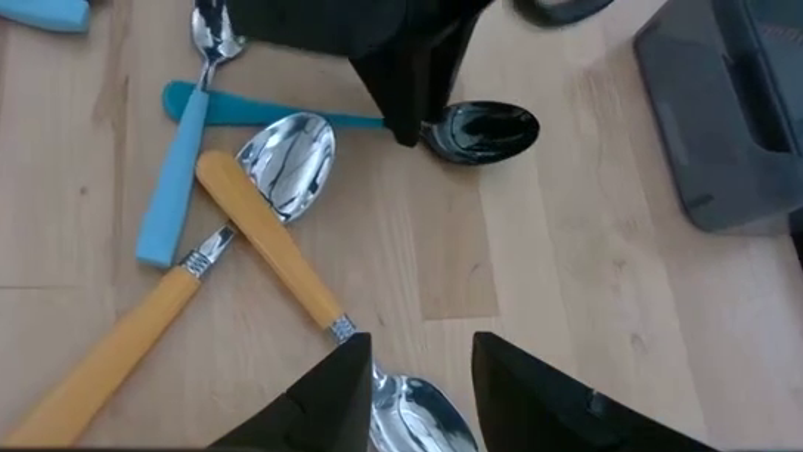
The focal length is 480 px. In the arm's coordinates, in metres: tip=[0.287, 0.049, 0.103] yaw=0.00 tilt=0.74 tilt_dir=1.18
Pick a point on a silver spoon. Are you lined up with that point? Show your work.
Silver spoon: pixel (419, 433)
Where the gripper would land if it went straight down: (315, 384)
Gap right in the picture ≈ 0.043 m
Gap up in the picture ≈ -0.020 m
Picture right, in the arm's axes = (cos(yaw), sin(yaw)) = (cos(0.00), sin(0.00)) = (1.000, 0.000)
Picture up, in the arm's axes = (-sin(yaw), cos(yaw)) = (0.000, 1.000)
Move = gap right × picture right + gap up × picture up = 0.043 × (1.000, 0.000) + (-0.020) × (0.000, 1.000) = (0.043, -0.020) m
Goal = tip + move = (0.287, 0.049) + (0.043, -0.020) = (0.330, 0.029) m
Length of the move = √(0.043² + (-0.020)²) = 0.047 m
Lined up (within 0.02 m)? 0.047 ≥ 0.02, so no
